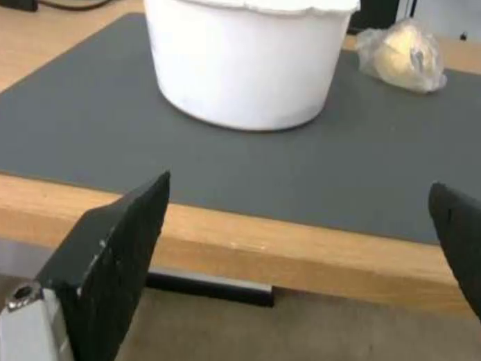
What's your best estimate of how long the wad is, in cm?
approx. 10.3 centimeters
